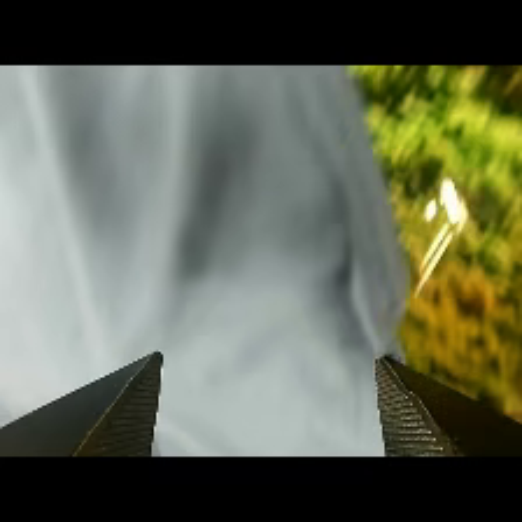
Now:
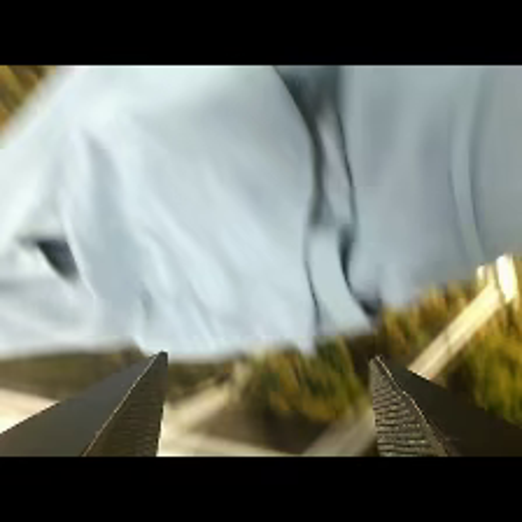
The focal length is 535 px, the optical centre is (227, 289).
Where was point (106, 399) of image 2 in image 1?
on the gripper
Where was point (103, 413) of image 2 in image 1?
on the gripper
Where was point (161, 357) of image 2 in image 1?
on the gripper
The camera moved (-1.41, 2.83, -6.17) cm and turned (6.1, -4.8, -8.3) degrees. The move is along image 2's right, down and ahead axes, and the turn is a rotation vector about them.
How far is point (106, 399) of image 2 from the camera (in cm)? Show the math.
In image 1: it moves with the camera, so can't triangulate
Depth ≈ 12.7 cm
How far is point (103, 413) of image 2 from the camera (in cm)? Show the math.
In image 1: it moves with the camera, so can't triangulate
Depth ≈ 12.1 cm
